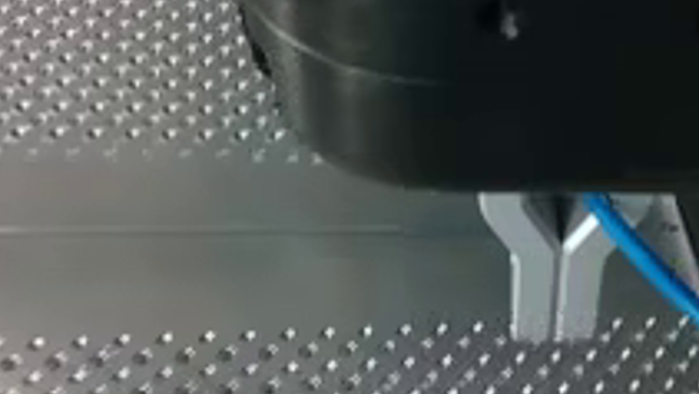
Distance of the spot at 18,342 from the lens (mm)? It's roughly 513 millimetres from the lens.
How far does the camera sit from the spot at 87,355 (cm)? Roughly 51 centimetres from the viewpoint.
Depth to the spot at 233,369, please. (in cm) It's about 51 centimetres away.
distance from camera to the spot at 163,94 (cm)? 63 centimetres or so.
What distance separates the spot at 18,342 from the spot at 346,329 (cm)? roughly 16 centimetres
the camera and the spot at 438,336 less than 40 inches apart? Yes
